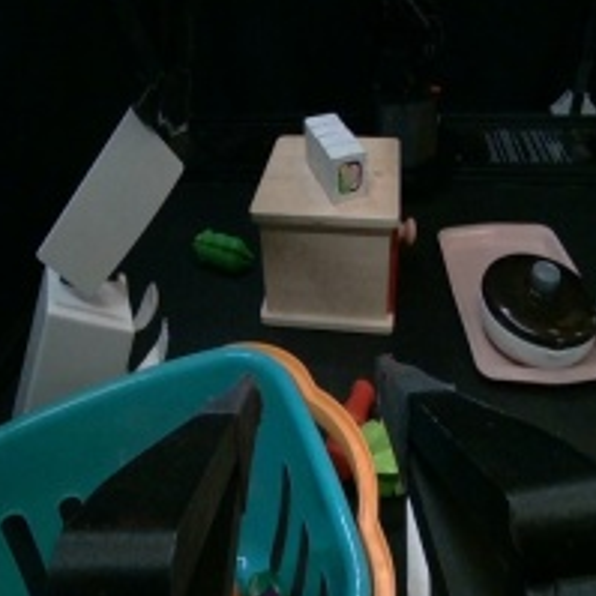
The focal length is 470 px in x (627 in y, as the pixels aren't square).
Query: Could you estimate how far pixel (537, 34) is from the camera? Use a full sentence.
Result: Measured from the camera, pixel (537, 34) is 972 mm away.
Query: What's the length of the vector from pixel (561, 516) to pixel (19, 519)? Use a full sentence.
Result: The distance of pixel (561, 516) from pixel (19, 519) is about 319 mm.
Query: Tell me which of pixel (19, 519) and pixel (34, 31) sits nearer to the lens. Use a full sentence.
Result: Checking pixel (19, 519) against pixel (34, 31), the one with less depth is pixel (19, 519).
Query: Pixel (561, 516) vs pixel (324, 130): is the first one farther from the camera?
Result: no
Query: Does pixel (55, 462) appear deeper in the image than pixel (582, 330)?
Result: no
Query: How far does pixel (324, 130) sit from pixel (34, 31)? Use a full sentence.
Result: The 3D distance between pixel (34, 31) and pixel (324, 130) comes to 401 mm.
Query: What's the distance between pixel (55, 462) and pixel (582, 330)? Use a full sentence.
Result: distance from pixel (55, 462) to pixel (582, 330) is roughly 505 mm
